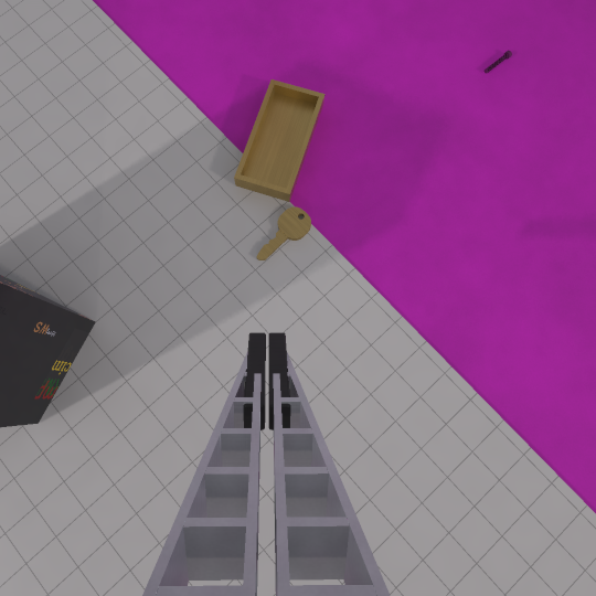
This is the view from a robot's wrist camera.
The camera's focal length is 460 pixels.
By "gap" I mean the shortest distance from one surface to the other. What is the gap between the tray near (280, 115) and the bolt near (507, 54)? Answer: 111 millimetres.
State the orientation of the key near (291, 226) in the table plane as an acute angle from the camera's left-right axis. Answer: 46°.
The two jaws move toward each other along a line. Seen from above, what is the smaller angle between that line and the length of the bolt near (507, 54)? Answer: 39°.
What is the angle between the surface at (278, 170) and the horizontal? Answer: 0°.
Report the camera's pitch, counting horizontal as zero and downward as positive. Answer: 77°.
